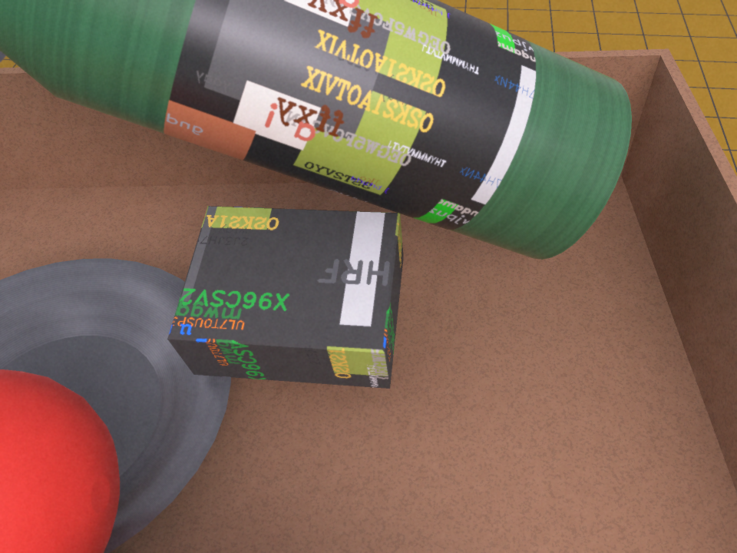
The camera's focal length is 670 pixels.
- distance from camera to the box at (292, 296)?
(A) 0.24 meters (B) 0.46 meters (C) 0.87 meters (D) 0.13 meters
- A
- please estimate depth for pixel (623, 81)
(A) 0.16 meters (B) 0.32 meters (C) 0.08 meters (D) 0.62 meters
- B
- Judging from the image, how far is the box at (292, 296) from pixel (689, 531)?
(A) 0.16 meters (B) 0.35 meters
- A
- What's the distance to pixel (689, 531) from the camera position?
(A) 0.24 meters (B) 0.65 meters (C) 0.14 meters (D) 0.39 meters
- A
- Pixel (573, 251) and pixel (623, 81): distance?
(A) 0.40 meters (B) 0.08 meters (C) 0.04 meters (D) 0.18 meters
- B
